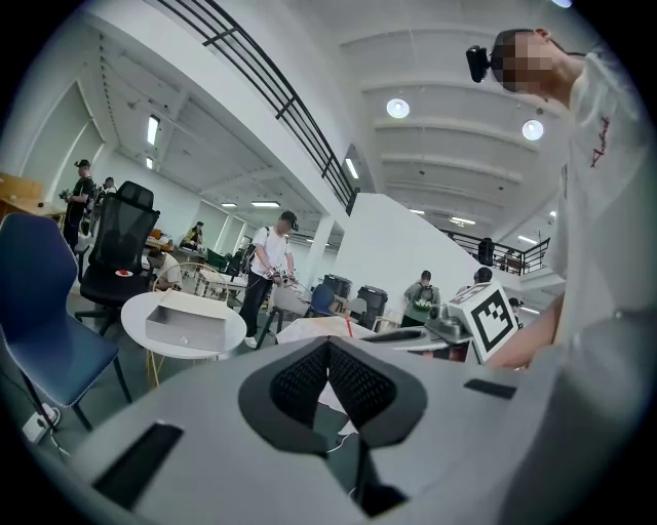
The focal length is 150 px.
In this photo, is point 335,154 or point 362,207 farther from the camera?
point 362,207

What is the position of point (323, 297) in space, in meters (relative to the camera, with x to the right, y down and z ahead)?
(-0.081, 0.659, 2.735)

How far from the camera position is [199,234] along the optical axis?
11.097ft

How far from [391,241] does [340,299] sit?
2.006 meters

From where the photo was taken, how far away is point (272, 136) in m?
1.727

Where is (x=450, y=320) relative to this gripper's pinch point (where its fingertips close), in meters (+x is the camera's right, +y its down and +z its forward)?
(0.142, 0.020, 0.046)

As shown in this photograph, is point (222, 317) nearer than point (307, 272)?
Yes

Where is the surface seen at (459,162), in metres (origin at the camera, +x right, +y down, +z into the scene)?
(4.380, -3.317, 3.733)

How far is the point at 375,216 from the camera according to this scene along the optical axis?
157.71 inches

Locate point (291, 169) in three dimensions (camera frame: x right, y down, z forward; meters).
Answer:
(-0.584, -1.439, 2.188)

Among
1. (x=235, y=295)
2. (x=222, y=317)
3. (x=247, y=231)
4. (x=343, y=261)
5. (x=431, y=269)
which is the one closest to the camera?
(x=222, y=317)

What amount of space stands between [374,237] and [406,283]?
1.399 m

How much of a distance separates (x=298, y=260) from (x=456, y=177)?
7.168m

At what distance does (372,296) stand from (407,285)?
111.7cm

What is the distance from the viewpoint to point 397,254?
3.571 metres

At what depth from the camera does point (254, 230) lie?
6566 millimetres

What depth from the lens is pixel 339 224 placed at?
12.765 feet

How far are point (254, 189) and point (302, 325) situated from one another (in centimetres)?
415.4

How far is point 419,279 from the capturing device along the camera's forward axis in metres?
3.256

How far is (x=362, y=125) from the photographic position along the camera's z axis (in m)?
3.687

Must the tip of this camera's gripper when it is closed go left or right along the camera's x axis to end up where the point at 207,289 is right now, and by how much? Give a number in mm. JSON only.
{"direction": "left", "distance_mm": 1533}

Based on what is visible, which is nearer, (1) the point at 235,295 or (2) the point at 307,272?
(1) the point at 235,295

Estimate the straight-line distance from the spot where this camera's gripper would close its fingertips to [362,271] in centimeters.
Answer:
377.9

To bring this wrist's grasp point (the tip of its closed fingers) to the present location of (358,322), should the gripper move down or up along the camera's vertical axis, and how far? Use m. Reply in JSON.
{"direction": "down", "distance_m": 0.998}

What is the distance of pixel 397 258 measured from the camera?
11.639 ft

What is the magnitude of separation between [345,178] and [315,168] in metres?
1.609

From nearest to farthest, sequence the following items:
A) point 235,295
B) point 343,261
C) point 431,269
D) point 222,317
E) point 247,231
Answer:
point 222,317, point 235,295, point 431,269, point 343,261, point 247,231
